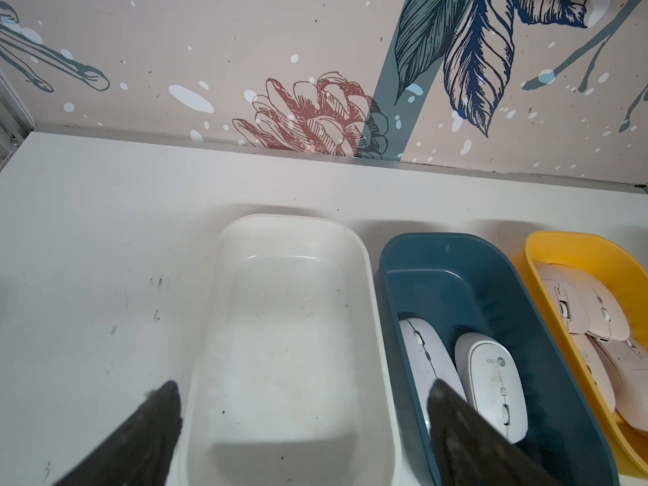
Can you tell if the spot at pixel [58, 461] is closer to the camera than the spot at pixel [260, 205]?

Yes.

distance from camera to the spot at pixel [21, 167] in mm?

Along the camera's viewing axis, the spot at pixel [21, 167] is 333 millimetres out.

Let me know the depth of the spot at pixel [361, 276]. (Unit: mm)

The spot at pixel [361, 276] sits 300 millimetres from the camera.

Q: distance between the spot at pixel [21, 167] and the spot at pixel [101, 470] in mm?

The spot at pixel [21, 167] and the spot at pixel [101, 470] sit about 474 millimetres from each other.

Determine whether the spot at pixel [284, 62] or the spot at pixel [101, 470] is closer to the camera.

Checking the spot at pixel [284, 62] against the spot at pixel [101, 470], the one with less depth is the spot at pixel [101, 470].

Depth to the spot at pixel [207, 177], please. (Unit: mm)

Relative to the camera, the spot at pixel [207, 177] sits at a depth of 390 millimetres.

